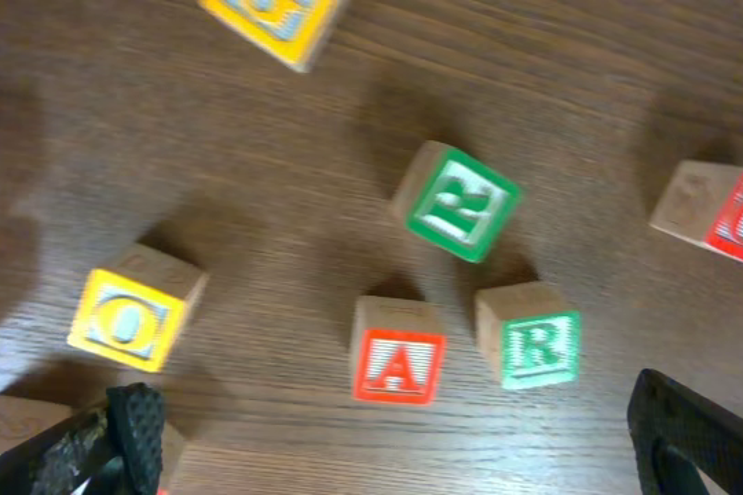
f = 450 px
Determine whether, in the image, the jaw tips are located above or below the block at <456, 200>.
below
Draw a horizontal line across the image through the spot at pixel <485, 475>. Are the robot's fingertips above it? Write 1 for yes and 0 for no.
1
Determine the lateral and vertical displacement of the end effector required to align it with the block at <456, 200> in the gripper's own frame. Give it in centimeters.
right by 2.5, up by 2.2
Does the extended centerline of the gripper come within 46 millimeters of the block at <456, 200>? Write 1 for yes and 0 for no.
1
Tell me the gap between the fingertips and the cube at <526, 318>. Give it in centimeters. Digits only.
8.8
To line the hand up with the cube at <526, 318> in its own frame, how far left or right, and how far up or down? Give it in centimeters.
right by 5.4, down by 2.3
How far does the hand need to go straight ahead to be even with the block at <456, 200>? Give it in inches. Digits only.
2.7
